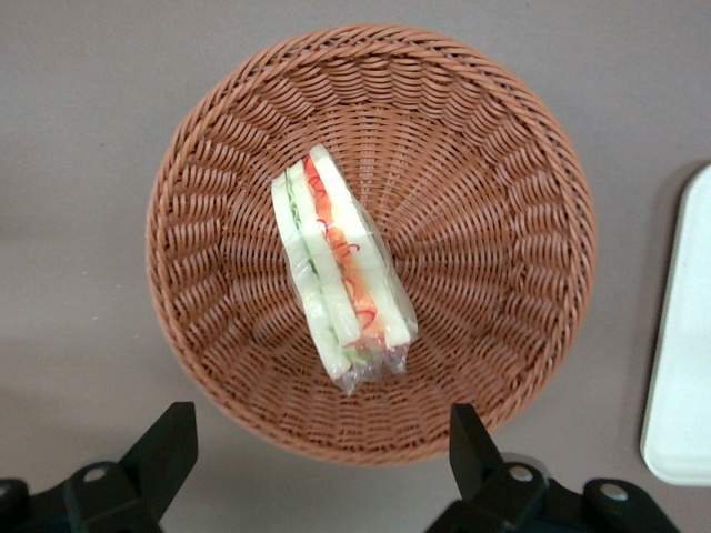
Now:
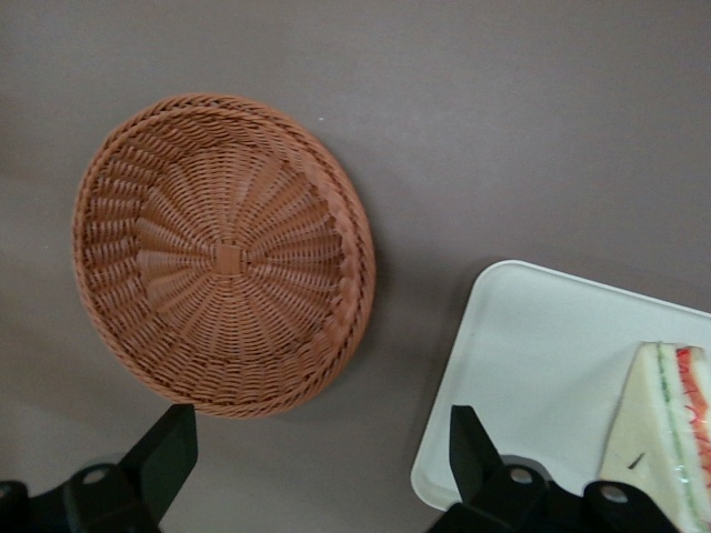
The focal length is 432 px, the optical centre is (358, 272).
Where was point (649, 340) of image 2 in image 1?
out of view
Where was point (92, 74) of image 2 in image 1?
[106, 68]
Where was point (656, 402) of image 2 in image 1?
out of view
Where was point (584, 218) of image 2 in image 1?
out of view
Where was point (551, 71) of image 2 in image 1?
out of view
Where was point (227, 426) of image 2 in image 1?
[392, 469]
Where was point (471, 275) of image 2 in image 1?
[669, 193]
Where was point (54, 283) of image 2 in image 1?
[118, 361]
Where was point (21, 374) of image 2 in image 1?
hidden
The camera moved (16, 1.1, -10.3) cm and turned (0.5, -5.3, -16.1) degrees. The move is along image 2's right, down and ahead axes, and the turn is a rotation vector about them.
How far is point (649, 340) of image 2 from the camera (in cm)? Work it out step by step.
Same point in image 1: out of view, so can't triangulate
Depth by eye ≈ 37.6 cm
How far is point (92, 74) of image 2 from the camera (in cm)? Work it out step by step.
Same point in image 1: (106, 68)
Lens distortion: small
With the camera's turn undone = (106, 68) rotated by (-0.5, 5.3, 16.1) degrees = (219, 27)
Disparity in x = 219 - 92 = 127 px
Pixels from centre = 219 - 358 = -139 px
Depth = (focal length × move right - pixels from centre × move ahead) / disparity = (432 × 16 - (-139) × (-10.3)) / 127 = (6912 - 1431.7) / 127 = 5480.3 / 127 = 43.2 cm
